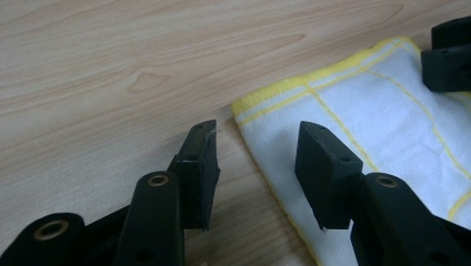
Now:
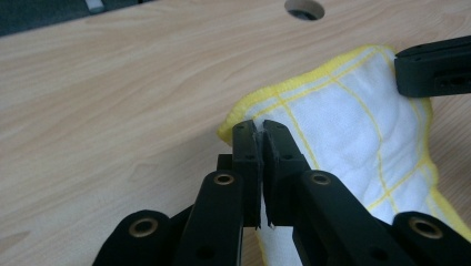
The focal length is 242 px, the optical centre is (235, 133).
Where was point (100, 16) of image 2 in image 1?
out of view
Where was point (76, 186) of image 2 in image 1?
[54, 90]
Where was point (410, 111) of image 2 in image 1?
moved
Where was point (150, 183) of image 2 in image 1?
[158, 97]
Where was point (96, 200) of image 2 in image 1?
[81, 109]
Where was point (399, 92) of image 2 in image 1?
moved
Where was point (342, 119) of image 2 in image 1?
moved
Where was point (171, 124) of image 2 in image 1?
[190, 32]
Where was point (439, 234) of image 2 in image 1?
on the gripper
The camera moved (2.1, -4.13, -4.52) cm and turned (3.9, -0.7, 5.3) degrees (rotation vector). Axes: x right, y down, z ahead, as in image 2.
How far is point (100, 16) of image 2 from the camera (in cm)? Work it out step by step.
In image 1: out of view, so can't triangulate
Depth ≈ 25.8 cm
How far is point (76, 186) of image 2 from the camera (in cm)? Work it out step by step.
In image 1: (54, 90)
Lens distortion: small
Without the rotation = (54, 90) rotated by (-3.9, 0.7, -5.3) degrees = (57, 124)
Parallax in y = 124 - 186 = -62 px
Pixels from centre = 124 - 133 = -9 px
Depth = (focal length · move down - pixels from centre · move ahead) / parallax = (242 · (-4.13) - (-9) · (-4.52)) / (-62) = (-999.46 - 40.68) / (-62) = -1040.14 / (-62) = 16.8 cm
